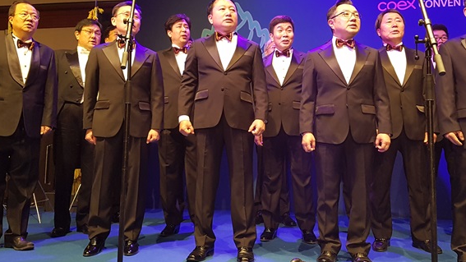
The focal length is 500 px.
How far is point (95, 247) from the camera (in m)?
3.382
